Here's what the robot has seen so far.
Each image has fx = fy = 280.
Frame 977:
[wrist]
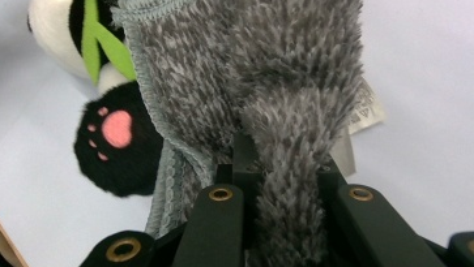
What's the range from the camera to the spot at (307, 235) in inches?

2.9

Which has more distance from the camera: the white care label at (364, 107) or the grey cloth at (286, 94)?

white care label

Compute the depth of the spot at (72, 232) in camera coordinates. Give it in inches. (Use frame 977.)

9.2

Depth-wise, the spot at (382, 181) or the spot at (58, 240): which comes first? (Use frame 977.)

spot at (382, 181)

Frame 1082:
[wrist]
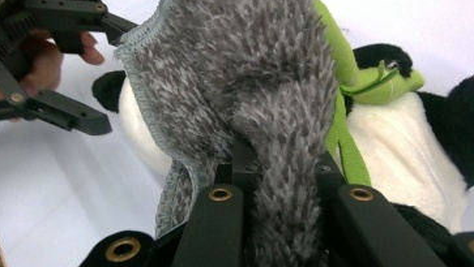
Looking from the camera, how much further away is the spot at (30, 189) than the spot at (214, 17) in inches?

7.8

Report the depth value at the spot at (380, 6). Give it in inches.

10.3

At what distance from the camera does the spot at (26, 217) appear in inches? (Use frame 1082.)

11.1

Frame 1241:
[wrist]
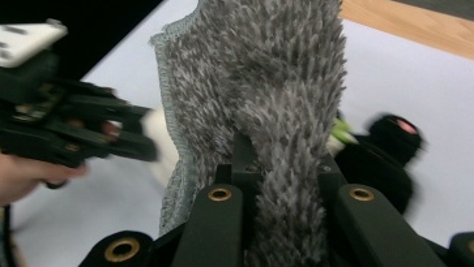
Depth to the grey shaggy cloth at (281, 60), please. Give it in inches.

3.4

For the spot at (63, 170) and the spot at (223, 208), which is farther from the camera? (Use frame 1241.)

spot at (63, 170)

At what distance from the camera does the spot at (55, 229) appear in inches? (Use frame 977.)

9.4

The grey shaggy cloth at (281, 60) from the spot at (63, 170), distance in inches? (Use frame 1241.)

9.1

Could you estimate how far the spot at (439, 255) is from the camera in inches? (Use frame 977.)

2.3

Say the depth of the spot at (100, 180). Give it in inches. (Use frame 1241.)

15.1

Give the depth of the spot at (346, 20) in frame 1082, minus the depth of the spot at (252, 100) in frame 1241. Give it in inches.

6.9

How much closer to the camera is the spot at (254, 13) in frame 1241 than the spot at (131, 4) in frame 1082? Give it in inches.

10.5

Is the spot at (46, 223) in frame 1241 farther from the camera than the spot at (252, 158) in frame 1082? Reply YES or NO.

YES

